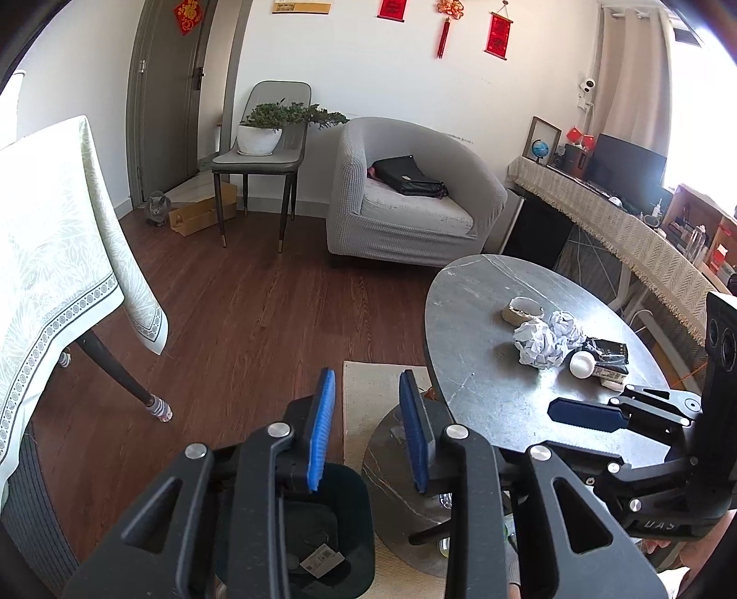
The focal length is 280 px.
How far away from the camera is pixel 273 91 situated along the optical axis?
44.11 inches

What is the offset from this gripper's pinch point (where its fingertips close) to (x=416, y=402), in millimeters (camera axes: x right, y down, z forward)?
(18, 0, -33)

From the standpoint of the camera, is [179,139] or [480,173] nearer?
[480,173]

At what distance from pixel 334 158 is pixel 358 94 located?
1.313 ft

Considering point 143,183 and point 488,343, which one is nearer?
point 488,343

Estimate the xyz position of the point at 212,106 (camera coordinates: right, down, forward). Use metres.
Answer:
(-1.405, -1.821, 1.828)

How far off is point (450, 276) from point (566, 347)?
17.5cm

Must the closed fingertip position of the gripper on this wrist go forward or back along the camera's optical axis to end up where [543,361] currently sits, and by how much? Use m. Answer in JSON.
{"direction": "forward", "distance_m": 0.109}

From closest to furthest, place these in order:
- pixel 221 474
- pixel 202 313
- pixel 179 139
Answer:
pixel 221 474
pixel 202 313
pixel 179 139

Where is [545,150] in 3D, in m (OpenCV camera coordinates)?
(1.094, -0.948, 1.281)

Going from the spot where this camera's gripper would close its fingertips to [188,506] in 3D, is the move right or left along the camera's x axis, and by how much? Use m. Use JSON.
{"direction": "left", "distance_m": 0.044}

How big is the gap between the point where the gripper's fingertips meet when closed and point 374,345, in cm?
82.5

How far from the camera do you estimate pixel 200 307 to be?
0.926 m

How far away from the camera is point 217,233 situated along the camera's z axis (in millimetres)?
1345

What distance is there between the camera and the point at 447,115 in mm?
1290

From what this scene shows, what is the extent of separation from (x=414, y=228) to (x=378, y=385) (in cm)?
61.4

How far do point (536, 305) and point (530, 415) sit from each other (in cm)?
16.2

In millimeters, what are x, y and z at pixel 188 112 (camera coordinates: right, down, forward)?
(-1529, -1659, 1644)

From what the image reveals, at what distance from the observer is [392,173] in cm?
120.4

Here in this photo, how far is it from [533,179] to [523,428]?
1.614m

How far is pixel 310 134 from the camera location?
4.324ft

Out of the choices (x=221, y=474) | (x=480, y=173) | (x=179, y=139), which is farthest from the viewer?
(x=179, y=139)

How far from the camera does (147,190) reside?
1550mm

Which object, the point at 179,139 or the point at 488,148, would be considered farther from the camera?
the point at 179,139

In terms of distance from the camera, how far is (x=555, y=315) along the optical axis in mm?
281

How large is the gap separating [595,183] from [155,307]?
220.6cm

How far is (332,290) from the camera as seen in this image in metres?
1.140
